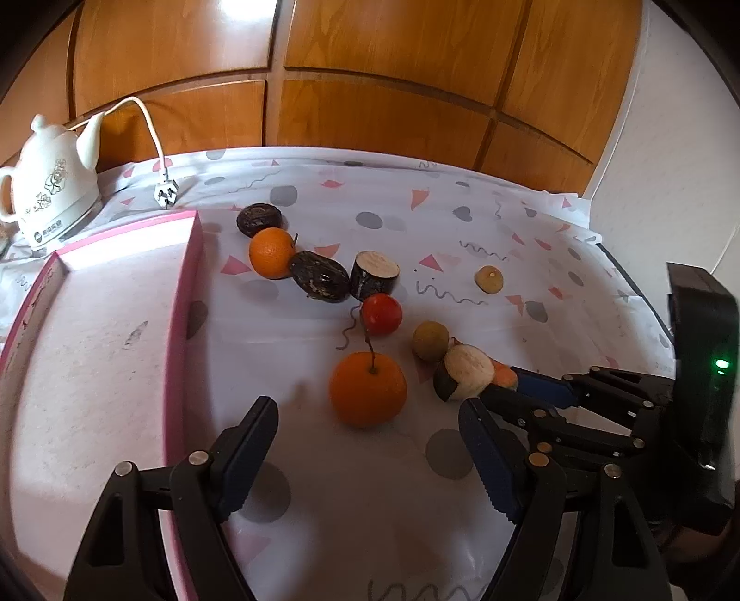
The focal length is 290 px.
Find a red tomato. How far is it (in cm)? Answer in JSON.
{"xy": [380, 313], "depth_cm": 18.5}
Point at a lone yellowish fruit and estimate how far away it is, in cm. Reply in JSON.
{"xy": [489, 279], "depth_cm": 24.9}
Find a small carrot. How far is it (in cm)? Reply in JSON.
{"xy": [503, 375], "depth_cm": 16.9}
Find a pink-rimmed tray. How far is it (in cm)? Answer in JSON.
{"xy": [189, 278], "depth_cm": 17.5}
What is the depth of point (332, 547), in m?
0.101
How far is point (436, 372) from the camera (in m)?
0.172
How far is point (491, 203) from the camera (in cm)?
35.9
